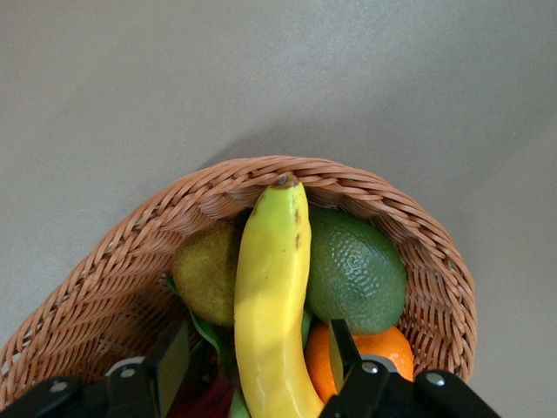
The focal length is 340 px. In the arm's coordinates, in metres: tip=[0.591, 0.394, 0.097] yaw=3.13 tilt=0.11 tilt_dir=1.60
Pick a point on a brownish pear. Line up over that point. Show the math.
Brownish pear: pixel (209, 274)
Where the gripper would land: (259, 325)
Error right in the picture ≈ -0.030 m
Error up in the picture ≈ 0.016 m
Picture right, in the arm's axes = (cos(yaw), sin(yaw)) = (cos(3.13), sin(3.13)) = (-1.000, 0.012)
Picture up, in the arm's axes = (-sin(yaw), cos(yaw)) = (-0.012, -1.000)
Move = error right × picture right + error up × picture up = -0.030 × (-1.000, 0.012) + 0.016 × (-0.012, -1.000) = (0.030, -0.016) m
Target = tip + move = (0.591, 0.394) + (0.030, -0.016) = (0.621, 0.378) m
Length of the move = √(0.030² + (-0.016)²) = 0.034 m
Lined up to begin with (within 0.02 m)? 0.034 ≥ 0.02, so no
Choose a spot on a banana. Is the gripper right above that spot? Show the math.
Banana: pixel (274, 296)
Where the gripper would land: (259, 325)
Error right in the picture ≈ 0.008 m
Error up in the picture ≈ 0.016 m
Picture right, in the arm's axes = (cos(yaw), sin(yaw)) = (cos(3.13), sin(3.13)) = (-1.000, 0.012)
Picture up, in the arm's axes = (-sin(yaw), cos(yaw)) = (-0.012, -1.000)
Move = error right × picture right + error up × picture up = 0.008 × (-1.000, 0.012) + 0.016 × (-0.012, -1.000) = (-0.008, -0.016) m
Target = tip + move = (0.591, 0.394) + (-0.008, -0.016) = (0.583, 0.378) m
Length of the move = √((-0.008)² + (-0.016)²) = 0.018 m
Lined up (within 0.02 m)? 0.018 < 0.02, so yes
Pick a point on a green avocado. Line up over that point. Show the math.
Green avocado: pixel (352, 271)
Where the gripper would land: (259, 325)
Error right in the picture ≈ 0.050 m
Error up in the picture ≈ 0.023 m
Picture right, in the arm's axes = (cos(yaw), sin(yaw)) = (cos(3.13), sin(3.13)) = (-1.000, 0.012)
Picture up, in the arm's axes = (-sin(yaw), cos(yaw)) = (-0.012, -1.000)
Move = error right × picture right + error up × picture up = 0.050 × (-1.000, 0.012) + 0.023 × (-0.012, -1.000) = (-0.050, -0.022) m
Target = tip + move = (0.591, 0.394) + (-0.050, -0.022) = (0.541, 0.372) m
Length of the move = √((-0.050)² + (-0.022)²) = 0.055 m
Lined up to begin with (within 0.02 m)? 0.055 ≥ 0.02, so no
